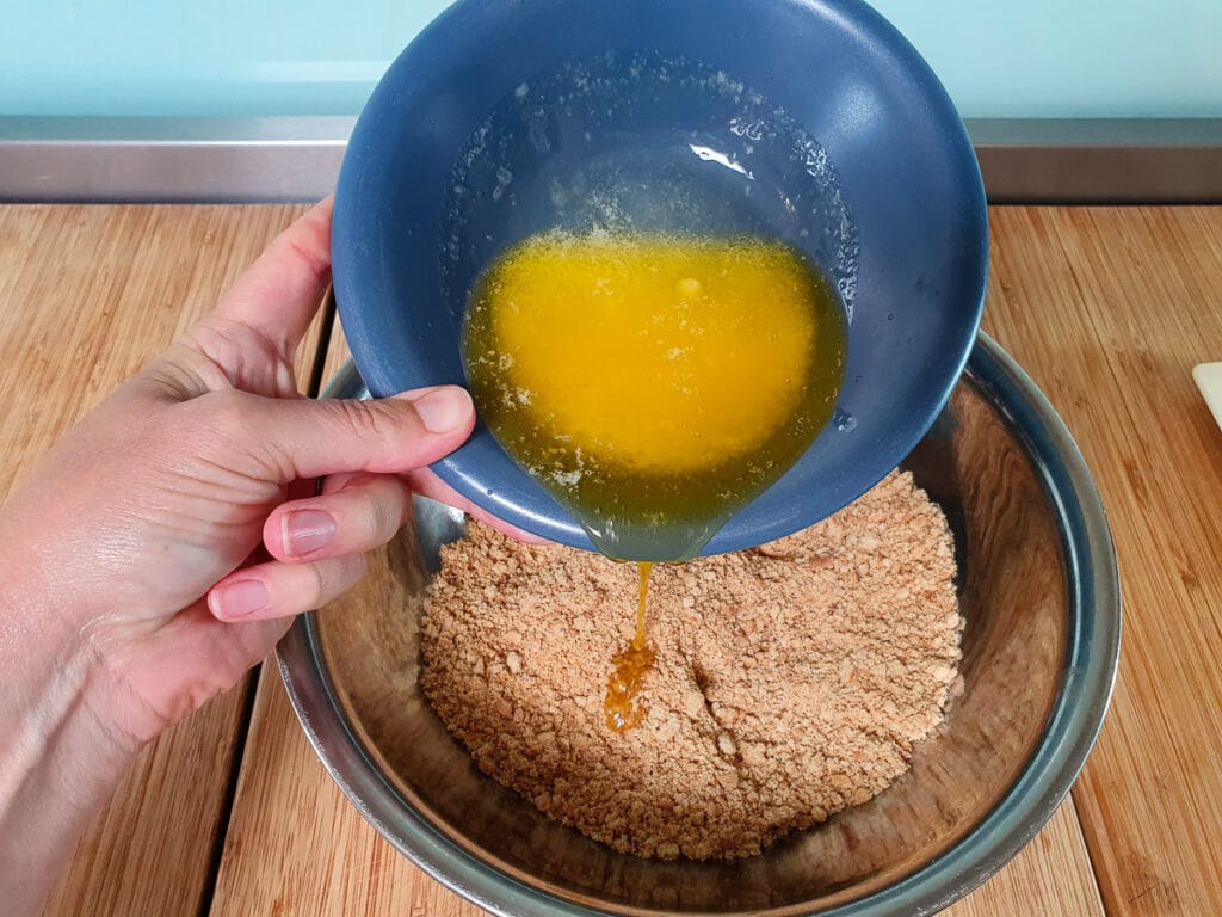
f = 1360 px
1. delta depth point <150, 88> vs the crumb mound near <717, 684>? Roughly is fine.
Approximately 15 cm.
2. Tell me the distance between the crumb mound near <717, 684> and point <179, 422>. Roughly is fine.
Approximately 17 cm.
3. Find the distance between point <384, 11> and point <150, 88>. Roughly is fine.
Approximately 11 cm.
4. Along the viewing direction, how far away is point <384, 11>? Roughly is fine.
Approximately 53 cm.
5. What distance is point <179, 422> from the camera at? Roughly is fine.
Approximately 35 cm.
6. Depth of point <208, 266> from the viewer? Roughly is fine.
Approximately 52 cm.
